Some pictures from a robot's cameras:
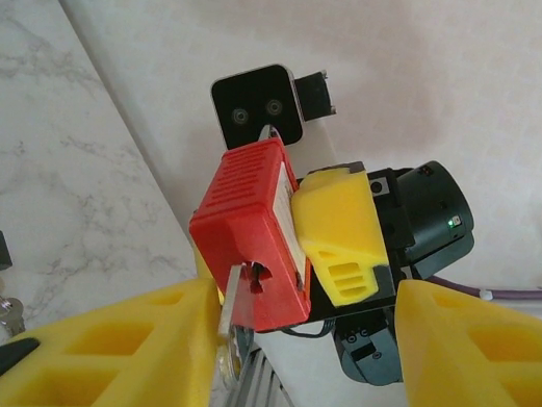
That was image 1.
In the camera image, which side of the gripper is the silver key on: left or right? left
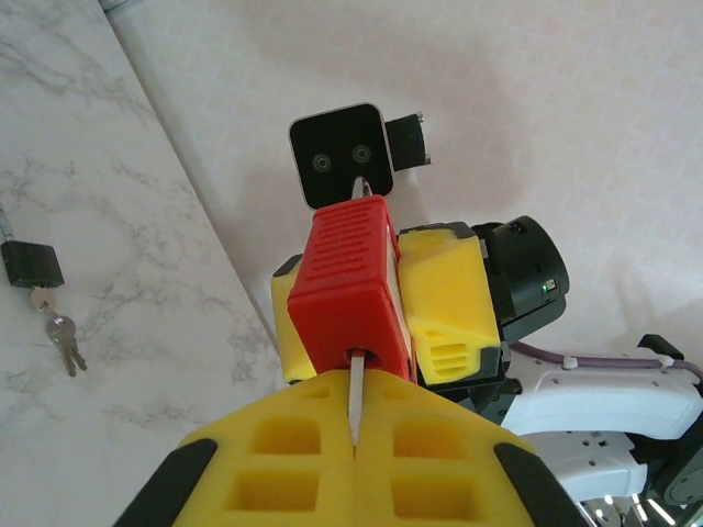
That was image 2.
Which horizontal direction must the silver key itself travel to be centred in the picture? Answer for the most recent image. right
